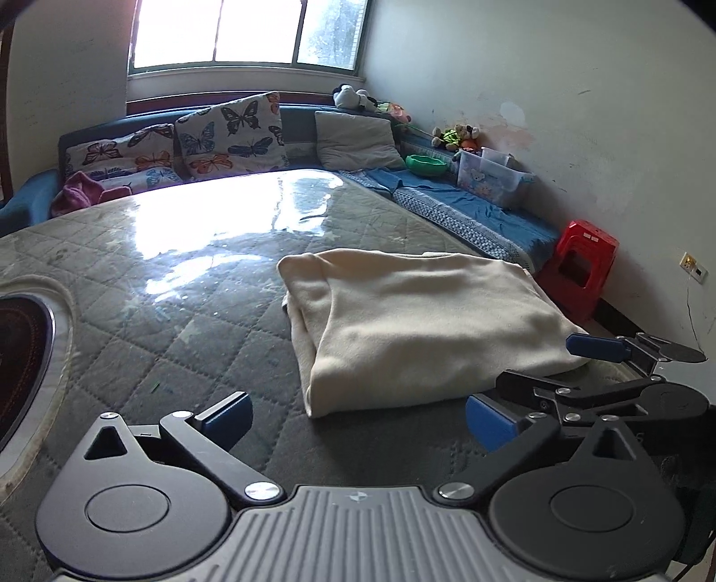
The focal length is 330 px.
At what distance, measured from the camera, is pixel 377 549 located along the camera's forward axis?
48 mm

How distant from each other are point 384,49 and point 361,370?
10.000 ft

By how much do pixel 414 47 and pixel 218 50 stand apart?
1.52 m

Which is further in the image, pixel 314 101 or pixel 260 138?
pixel 314 101

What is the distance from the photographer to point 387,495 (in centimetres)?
6.1

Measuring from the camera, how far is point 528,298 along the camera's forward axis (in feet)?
0.95

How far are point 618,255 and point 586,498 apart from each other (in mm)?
1955

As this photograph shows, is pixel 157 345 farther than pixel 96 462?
Yes

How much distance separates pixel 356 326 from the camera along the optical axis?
22.2 cm

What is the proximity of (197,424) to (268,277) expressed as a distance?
0.22 metres

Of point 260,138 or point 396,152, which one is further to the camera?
point 396,152

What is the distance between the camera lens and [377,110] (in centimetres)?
206.6

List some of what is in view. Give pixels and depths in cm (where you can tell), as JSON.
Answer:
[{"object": "round dark inset", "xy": [23, 349]}, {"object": "cream garment", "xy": [416, 323], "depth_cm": 23.7}, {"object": "grey quilted table", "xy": [148, 323], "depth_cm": 22.5}, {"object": "red stool", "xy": [582, 264], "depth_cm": 140.3}]

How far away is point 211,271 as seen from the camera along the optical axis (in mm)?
292

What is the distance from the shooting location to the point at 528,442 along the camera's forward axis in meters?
0.08

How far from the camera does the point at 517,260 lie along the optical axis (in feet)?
4.18

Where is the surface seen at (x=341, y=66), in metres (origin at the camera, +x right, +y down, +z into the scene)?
(-0.155, -2.232, 2.388)

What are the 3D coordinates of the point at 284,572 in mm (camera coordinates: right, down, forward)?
(-12, 43, 43)
